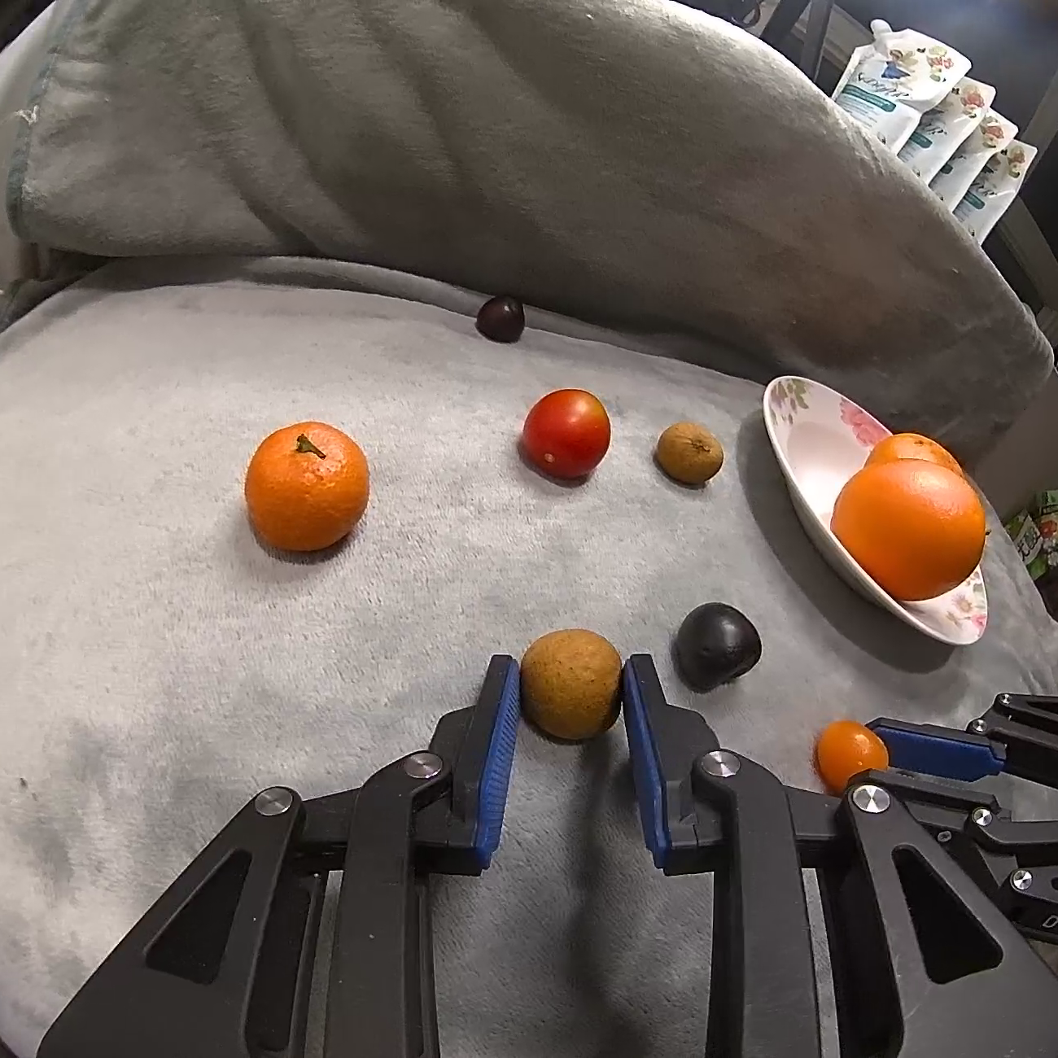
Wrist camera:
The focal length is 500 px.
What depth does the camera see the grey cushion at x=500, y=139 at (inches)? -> 7 in or so.
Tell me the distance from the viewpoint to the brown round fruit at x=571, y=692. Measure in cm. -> It's 12 cm away.
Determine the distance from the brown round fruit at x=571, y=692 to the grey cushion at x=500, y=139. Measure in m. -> Estimated: 0.22 m.
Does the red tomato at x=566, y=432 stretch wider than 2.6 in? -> no
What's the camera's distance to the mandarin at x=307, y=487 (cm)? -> Depth: 11 cm.
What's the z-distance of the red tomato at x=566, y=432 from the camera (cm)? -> Approximately 17 cm.
